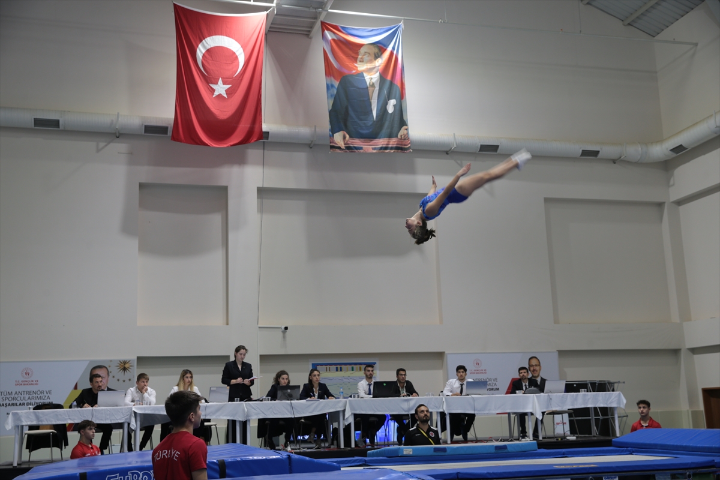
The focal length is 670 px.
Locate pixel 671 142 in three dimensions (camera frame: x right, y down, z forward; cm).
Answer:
(631, -198, 1364)

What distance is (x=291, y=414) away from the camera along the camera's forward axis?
8.92m

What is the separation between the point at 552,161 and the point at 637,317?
3.71 m

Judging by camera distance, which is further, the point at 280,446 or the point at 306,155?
the point at 306,155

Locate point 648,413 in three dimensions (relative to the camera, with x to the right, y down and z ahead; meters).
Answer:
(4.57, 2.76, 10.67)

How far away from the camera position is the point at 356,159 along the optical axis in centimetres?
1298

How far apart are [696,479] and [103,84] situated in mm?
10762

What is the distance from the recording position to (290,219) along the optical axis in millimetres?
12617

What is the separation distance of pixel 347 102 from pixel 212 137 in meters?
2.42

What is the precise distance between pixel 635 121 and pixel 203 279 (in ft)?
32.1

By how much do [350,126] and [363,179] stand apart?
1.40 m

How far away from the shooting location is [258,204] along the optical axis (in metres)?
12.5

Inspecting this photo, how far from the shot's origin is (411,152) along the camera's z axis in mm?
13242

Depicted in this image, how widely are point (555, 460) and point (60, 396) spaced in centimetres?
766

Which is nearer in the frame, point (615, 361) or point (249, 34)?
point (249, 34)

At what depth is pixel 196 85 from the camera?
11102 mm

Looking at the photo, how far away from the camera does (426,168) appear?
1328cm

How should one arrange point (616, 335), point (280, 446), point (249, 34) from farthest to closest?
point (616, 335) > point (249, 34) > point (280, 446)

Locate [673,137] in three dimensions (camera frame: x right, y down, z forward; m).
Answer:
(6.35, -2.08, 13.62)

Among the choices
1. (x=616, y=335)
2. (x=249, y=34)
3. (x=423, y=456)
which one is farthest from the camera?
(x=616, y=335)

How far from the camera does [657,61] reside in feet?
49.2

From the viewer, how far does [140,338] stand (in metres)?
11.3

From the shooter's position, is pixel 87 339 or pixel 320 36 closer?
pixel 87 339
